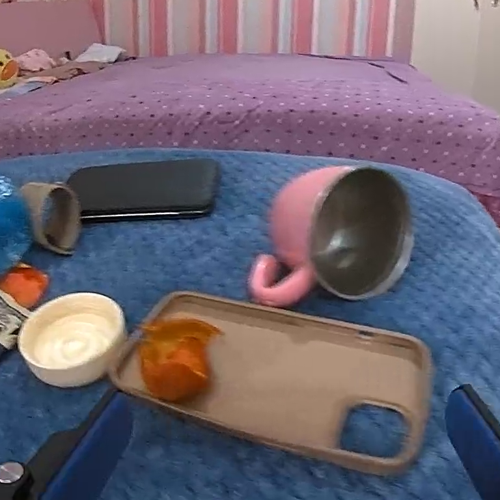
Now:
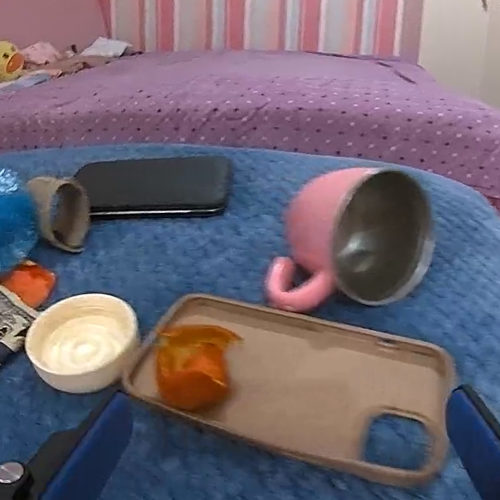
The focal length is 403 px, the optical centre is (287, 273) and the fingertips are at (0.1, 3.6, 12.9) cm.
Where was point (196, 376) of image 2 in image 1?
[178, 367]
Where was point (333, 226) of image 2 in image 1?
[311, 223]
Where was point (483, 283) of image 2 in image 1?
[465, 277]
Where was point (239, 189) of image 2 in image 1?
[226, 191]
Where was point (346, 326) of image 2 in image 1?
[326, 320]
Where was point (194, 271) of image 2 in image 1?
[181, 270]
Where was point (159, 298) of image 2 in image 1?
[146, 296]
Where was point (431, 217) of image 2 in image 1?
[411, 213]
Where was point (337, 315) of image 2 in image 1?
[318, 309]
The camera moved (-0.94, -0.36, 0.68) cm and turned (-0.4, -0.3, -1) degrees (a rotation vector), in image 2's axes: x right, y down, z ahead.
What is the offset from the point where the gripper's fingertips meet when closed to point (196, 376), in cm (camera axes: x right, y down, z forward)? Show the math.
Same point in image 1: (178, 367)
Lens distortion: too large to triangulate
Depth by eye ≈ 15.5 cm
Right of the camera ≈ -3.6 cm
Down from the camera ≈ 4.1 cm
From the fingertips = (right, down, depth) − fingertips = (-3.6, 4.1, 15.5) − (0.1, 3.6, 12.9) = (-3.7, 0.5, 2.6) cm
Is that point where the fingertips would close? no
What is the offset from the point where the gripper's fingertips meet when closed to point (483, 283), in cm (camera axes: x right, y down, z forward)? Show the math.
Same point in image 1: (465, 277)
Lens distortion: too large to triangulate
Depth by eye ≈ 24.2 cm
Right of the camera ≈ 12.9 cm
Down from the camera ≈ 0.6 cm
From the fingertips = (right, down, depth) − fingertips = (12.9, 0.6, 24.2) − (0.1, 3.6, 12.9) = (12.8, -3.0, 11.3) cm
Is that point where the fingertips would close? no
